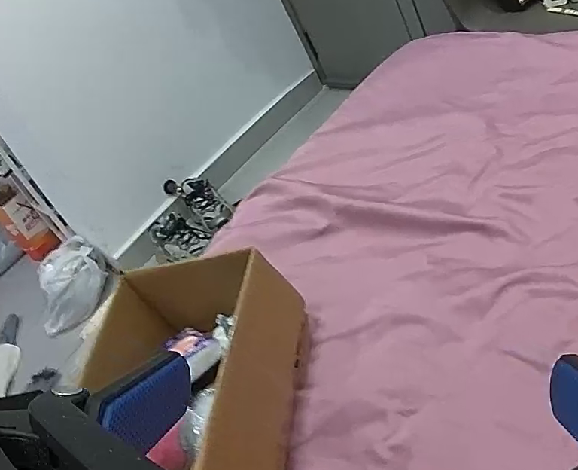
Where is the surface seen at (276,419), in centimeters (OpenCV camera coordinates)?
(-1.1, 12.9, 38.1)

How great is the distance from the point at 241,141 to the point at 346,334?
130.6 cm

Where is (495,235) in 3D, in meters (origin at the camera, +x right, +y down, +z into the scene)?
(0.167, 0.001, 0.435)

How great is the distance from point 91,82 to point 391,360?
1256 millimetres

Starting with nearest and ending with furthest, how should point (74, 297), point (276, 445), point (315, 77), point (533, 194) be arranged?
point (276, 445) → point (533, 194) → point (74, 297) → point (315, 77)

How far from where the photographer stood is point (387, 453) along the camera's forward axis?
35.2 cm

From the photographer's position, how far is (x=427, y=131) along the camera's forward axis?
0.579 meters

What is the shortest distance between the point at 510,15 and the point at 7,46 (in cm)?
114.7

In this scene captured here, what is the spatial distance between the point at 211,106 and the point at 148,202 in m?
0.334

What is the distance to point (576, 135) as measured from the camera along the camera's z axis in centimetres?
46.9

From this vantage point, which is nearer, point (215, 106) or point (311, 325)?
point (311, 325)

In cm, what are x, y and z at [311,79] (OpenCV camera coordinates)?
(6.9, -51.3, 181.3)

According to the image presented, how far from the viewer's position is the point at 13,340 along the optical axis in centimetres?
159.3

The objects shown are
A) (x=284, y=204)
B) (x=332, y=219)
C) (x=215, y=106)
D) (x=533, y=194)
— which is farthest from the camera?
(x=215, y=106)

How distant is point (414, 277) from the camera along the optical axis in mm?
447

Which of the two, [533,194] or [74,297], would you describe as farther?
[74,297]

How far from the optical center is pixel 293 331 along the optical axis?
43.2 cm

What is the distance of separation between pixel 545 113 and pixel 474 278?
215 millimetres

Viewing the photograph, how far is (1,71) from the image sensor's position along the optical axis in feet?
4.054

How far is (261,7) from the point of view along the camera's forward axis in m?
1.630

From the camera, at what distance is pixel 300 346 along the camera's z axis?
463 millimetres

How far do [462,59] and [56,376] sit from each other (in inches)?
48.59

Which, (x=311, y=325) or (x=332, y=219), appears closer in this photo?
(x=311, y=325)
